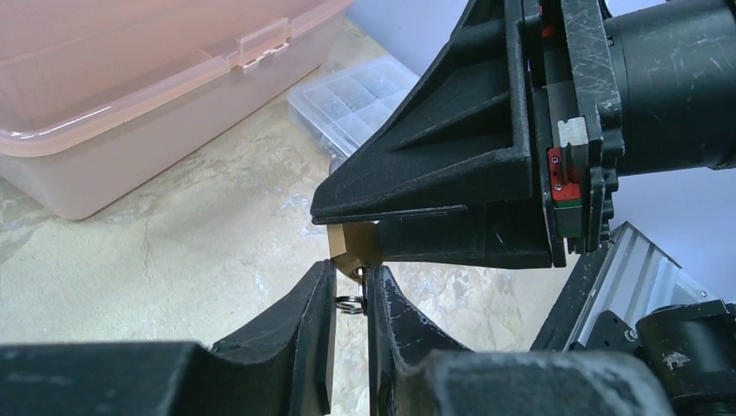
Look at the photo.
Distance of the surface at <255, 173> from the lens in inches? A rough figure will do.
about 16 inches
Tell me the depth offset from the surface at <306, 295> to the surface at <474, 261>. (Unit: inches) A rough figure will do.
about 2 inches
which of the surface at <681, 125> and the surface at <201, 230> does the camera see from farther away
the surface at <201, 230>
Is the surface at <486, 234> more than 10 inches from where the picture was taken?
no
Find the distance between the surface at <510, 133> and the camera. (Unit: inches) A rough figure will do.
about 5 inches
